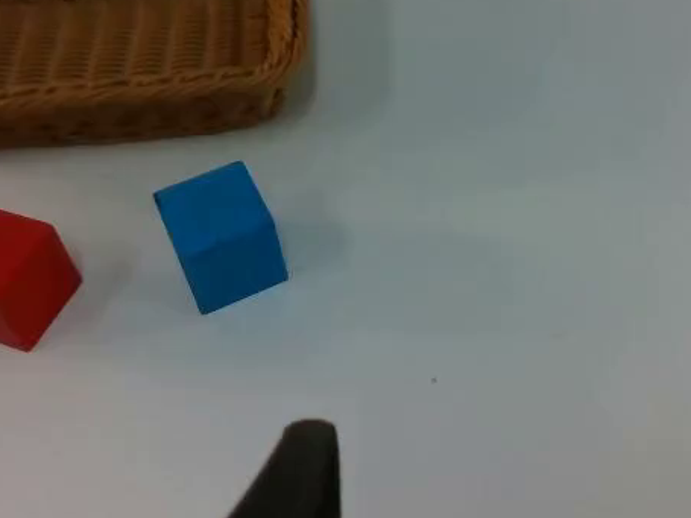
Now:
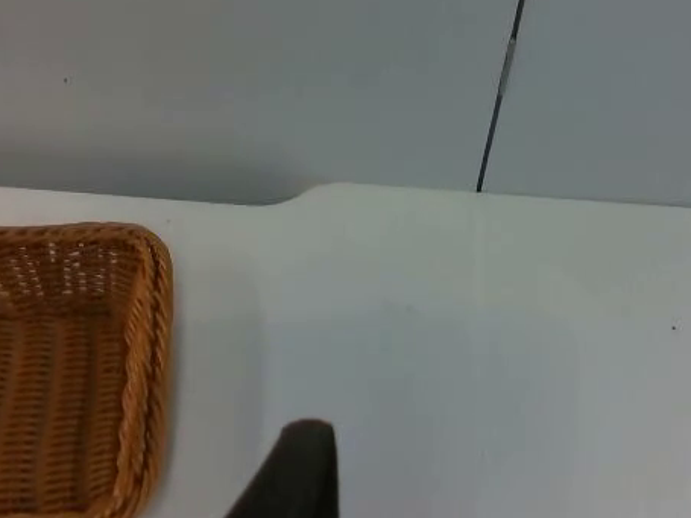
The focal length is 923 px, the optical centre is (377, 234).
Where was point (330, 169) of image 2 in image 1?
out of view
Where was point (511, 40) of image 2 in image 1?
out of view
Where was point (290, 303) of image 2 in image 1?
out of view
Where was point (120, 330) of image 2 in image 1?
out of view
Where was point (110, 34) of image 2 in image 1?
out of view
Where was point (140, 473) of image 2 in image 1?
[291, 40]
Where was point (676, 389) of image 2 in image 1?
out of view
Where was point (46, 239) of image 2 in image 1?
out of view
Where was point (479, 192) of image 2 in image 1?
out of view
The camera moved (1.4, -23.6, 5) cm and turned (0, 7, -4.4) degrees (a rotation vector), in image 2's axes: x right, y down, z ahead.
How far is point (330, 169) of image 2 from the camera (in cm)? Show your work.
In image 1: out of view, so can't triangulate
Depth ≈ 68.8 cm
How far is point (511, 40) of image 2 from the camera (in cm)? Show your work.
In image 1: out of view, so can't triangulate
Depth ≈ 58.2 cm
